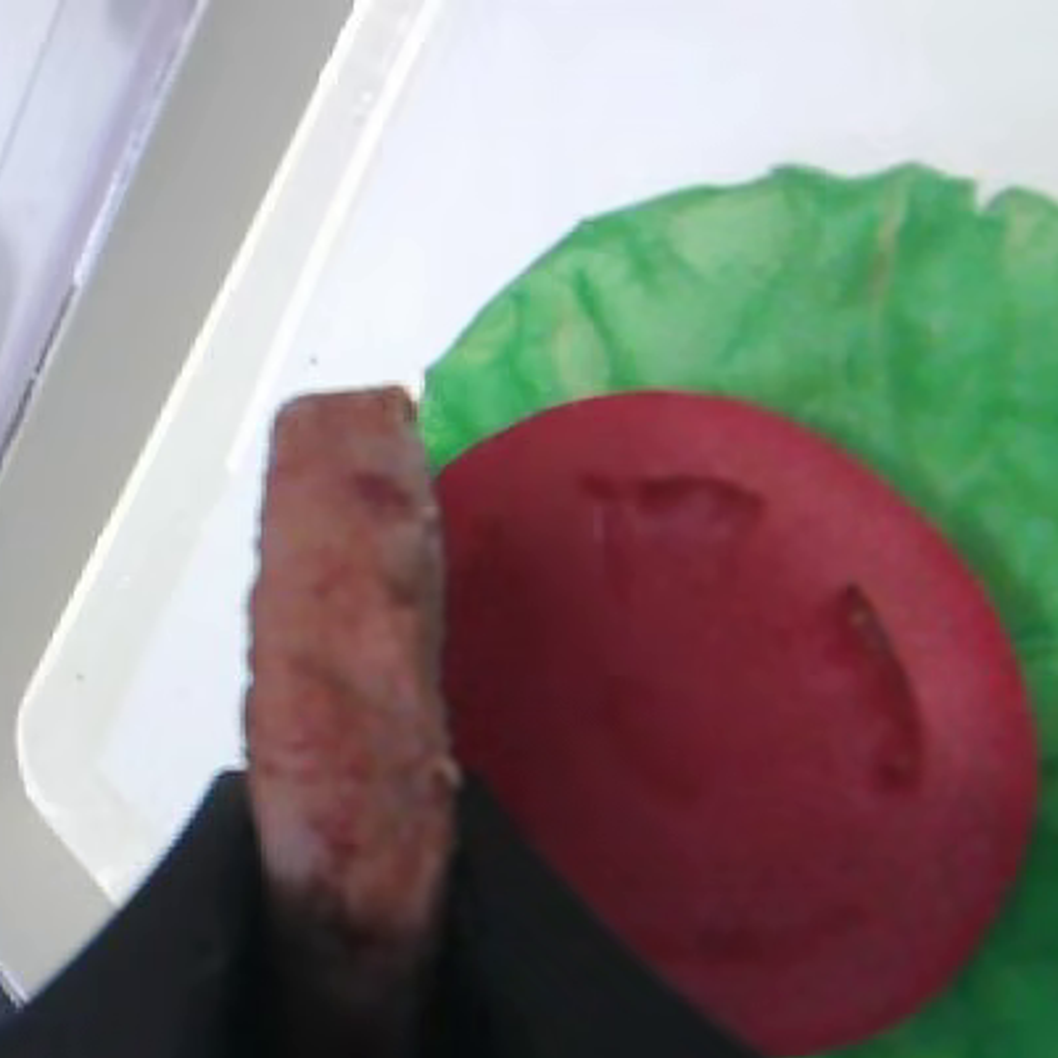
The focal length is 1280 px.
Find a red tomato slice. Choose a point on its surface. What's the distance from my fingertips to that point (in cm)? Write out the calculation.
Where the fingertips would meet: pixel (343, 856), depth ≈ 12.2 cm
Red tomato slice: pixel (737, 687), depth ≈ 14.8 cm
Ahead = object depth − fingertip depth = 14.8 − 12.2 = 2.6 cm
Right of the fingertips ≈ 4.5 cm
Down from the fingertips ≈ -1.4 cm
Straight-line distance = √(ahead² + right² + down²) = √(2.6² + 4.5² + (-1.4)²) = 5.4 cm
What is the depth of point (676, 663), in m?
0.152
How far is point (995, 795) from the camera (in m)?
0.136
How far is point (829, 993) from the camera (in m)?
0.145
